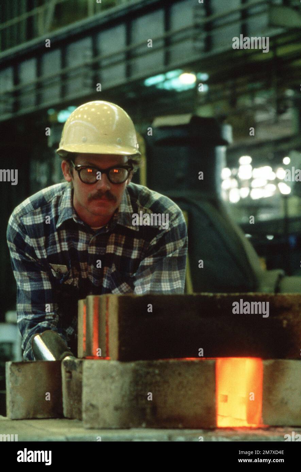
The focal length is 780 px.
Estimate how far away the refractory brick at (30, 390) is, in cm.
403.1
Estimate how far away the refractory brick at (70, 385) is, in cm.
384.8
